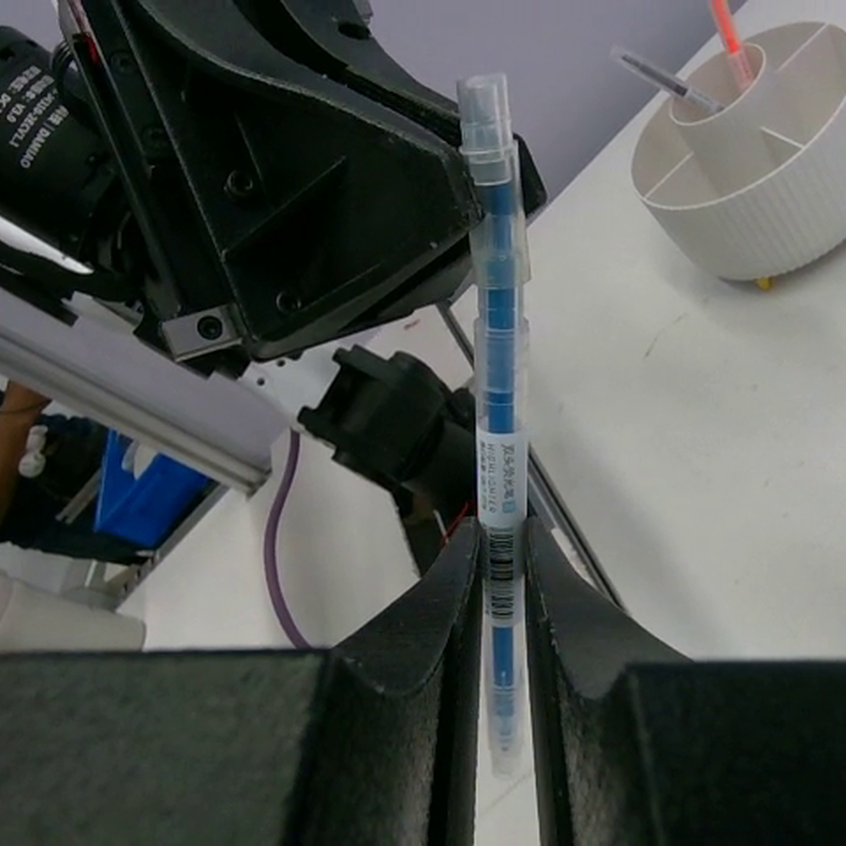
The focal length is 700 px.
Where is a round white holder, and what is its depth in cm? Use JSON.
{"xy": [756, 185], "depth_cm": 38.4}
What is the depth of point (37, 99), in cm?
21.0
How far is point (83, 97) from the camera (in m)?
0.185
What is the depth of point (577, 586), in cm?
10.2
